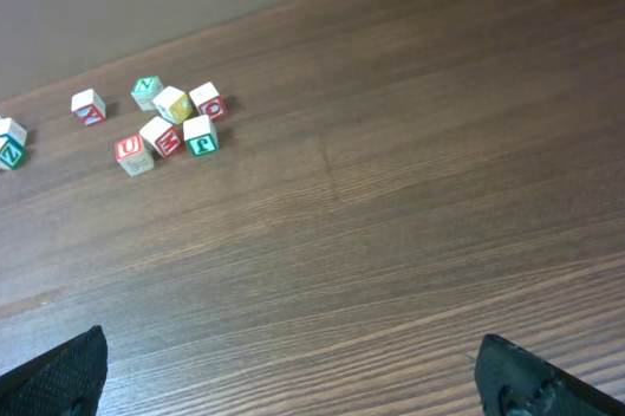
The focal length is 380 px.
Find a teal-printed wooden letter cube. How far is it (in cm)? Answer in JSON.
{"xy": [199, 130], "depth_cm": 41.9}
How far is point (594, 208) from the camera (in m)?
0.316
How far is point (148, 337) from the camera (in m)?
0.335
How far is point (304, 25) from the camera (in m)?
0.533
